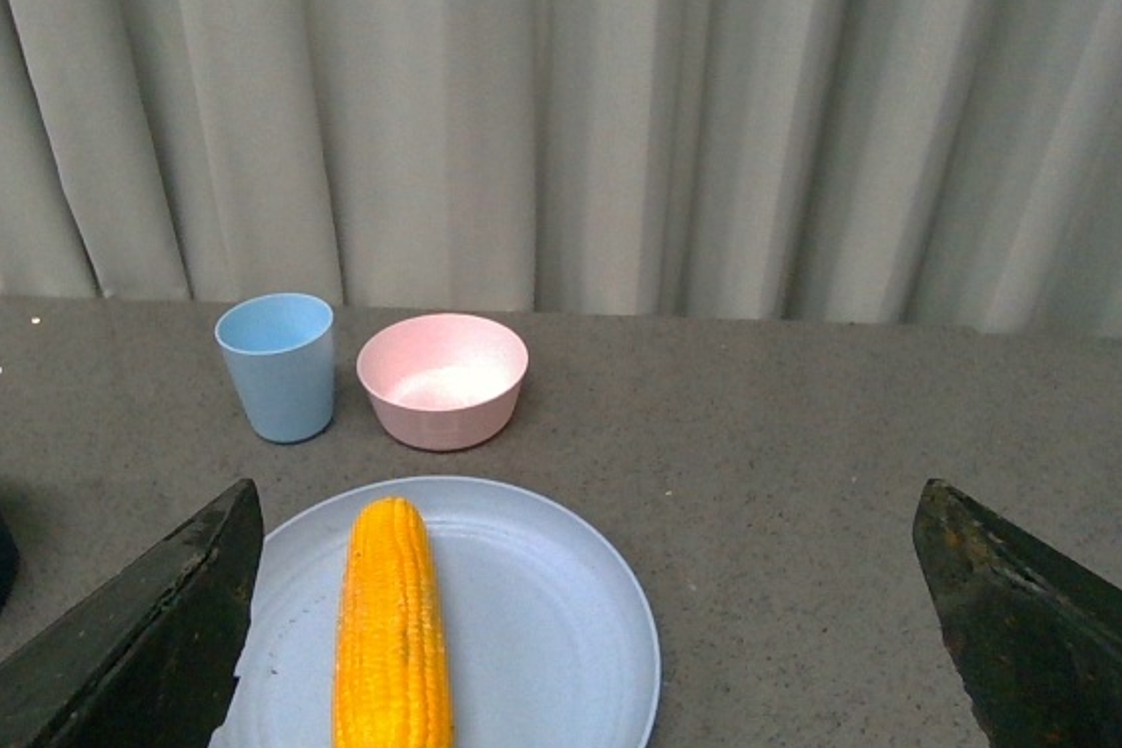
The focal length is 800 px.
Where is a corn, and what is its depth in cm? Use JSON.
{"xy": [393, 709], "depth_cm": 32.6}
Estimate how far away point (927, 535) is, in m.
0.10
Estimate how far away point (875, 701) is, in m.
0.38
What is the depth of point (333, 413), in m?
0.58
